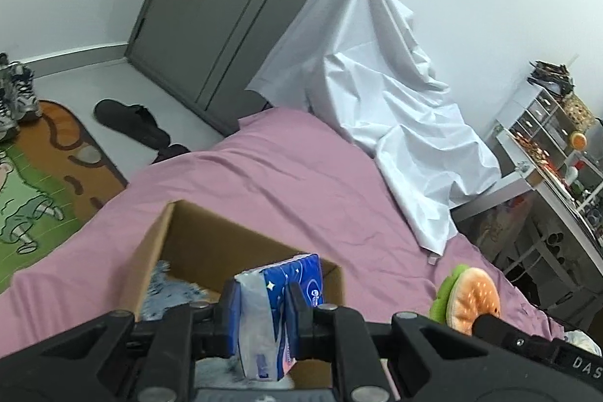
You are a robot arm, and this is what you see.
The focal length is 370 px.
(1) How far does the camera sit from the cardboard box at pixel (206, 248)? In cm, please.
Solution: 30.8 centimetres, roughly.
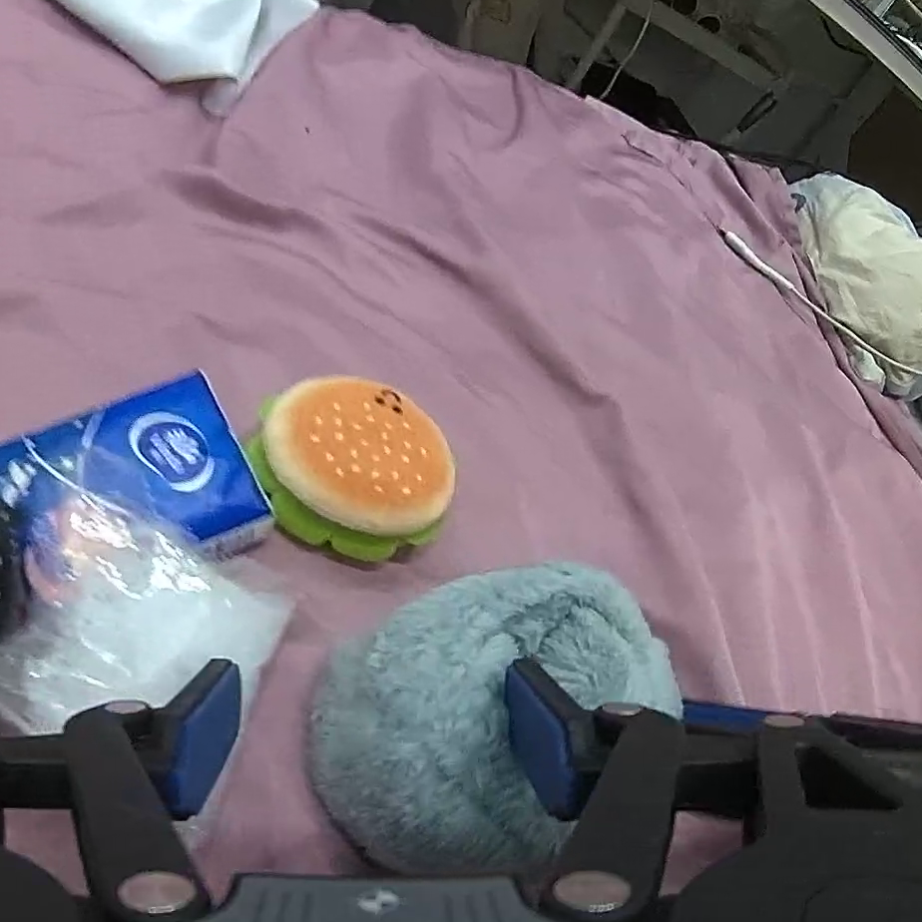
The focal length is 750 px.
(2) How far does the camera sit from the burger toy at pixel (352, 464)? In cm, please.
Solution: 21.8 centimetres, roughly.
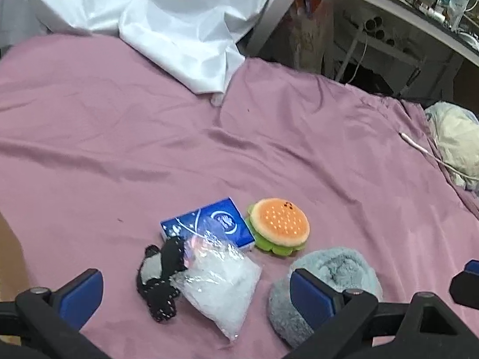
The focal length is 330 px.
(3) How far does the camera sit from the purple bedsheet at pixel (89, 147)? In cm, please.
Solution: 37.2 centimetres, roughly.
